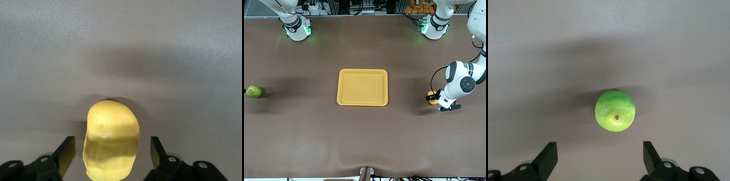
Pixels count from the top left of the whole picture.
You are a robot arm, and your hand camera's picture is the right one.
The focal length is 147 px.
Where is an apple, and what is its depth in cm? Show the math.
Pixel: (614, 110)
Endpoints: (595, 106), (635, 116)
Size in the image = √((635 - 595)² + (116 - 106)²) = 41 px
Physical size ≈ 7.9 cm
Distance from the camera = focal length · physical size / size in the image = 147 · 7.9 / 41 = 28.3 cm
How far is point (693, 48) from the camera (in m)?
0.292
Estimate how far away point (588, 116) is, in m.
0.343
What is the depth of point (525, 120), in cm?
34.1
